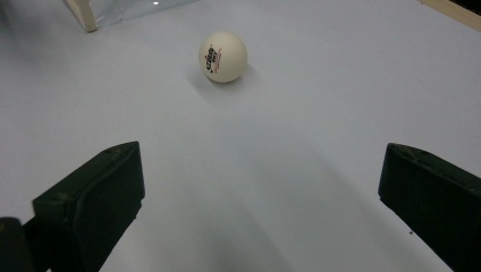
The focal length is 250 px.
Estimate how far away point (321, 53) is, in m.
0.245
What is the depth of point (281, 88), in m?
0.214
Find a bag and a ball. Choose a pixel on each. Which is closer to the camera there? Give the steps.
Bag: pixel (85, 14), depth ≈ 22.4 cm
Ball: pixel (222, 56), depth ≈ 18.5 cm
Compare the depths: 18.5 < 22.4
Closer to the camera: ball
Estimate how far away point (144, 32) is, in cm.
24.4
